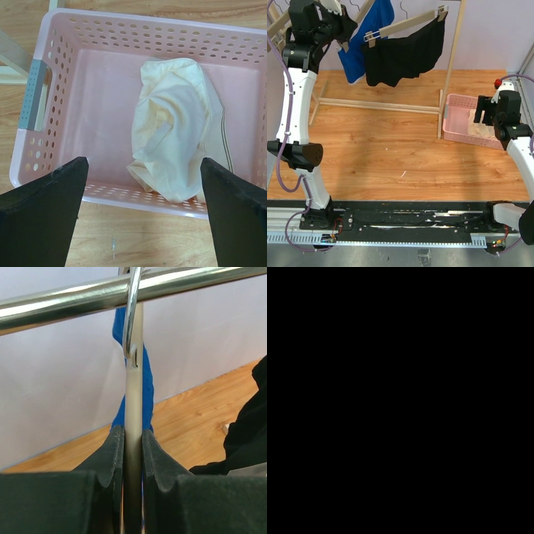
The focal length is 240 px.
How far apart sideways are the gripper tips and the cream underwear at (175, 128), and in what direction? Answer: Something like 1.2 in to the right.
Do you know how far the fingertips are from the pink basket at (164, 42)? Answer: 8.2 in in a straight line.
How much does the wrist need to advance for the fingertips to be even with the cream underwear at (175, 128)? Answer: 3.4 in from the fingertips.
